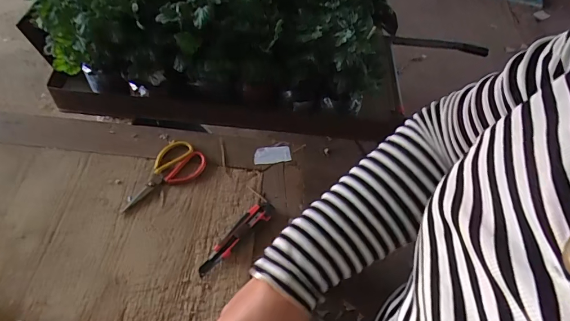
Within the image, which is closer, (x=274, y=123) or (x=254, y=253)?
(x=254, y=253)

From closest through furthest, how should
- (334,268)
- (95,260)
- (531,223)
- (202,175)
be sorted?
(531,223), (334,268), (95,260), (202,175)

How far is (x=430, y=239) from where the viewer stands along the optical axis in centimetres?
26.5

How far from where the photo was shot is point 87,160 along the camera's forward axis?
2.734ft

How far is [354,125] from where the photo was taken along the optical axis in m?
1.247

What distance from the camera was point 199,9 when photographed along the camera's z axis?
97.1cm

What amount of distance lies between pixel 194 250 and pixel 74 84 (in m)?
0.770

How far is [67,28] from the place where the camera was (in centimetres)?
99.0

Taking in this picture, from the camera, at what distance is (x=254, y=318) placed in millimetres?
325

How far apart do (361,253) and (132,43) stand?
34.05 inches

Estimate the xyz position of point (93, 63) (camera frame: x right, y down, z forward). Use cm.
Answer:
(-54.5, -27.6, 110.5)

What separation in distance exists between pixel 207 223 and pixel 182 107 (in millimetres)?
568

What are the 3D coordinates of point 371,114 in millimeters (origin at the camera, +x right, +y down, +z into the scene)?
(277, -149, 1245)

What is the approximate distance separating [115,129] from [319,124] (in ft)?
1.847

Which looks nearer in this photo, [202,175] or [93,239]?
[93,239]

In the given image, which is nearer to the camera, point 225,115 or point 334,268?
point 334,268

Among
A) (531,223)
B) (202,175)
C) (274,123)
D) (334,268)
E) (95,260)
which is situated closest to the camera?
(531,223)

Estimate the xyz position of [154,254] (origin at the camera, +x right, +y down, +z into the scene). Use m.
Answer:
(-0.241, 0.173, 0.718)

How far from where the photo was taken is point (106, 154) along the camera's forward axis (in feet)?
2.761

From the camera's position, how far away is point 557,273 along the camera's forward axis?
17.3 centimetres

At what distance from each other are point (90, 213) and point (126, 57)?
471 millimetres

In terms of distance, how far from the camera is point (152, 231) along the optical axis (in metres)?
0.746

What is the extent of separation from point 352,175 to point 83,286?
1.824 feet
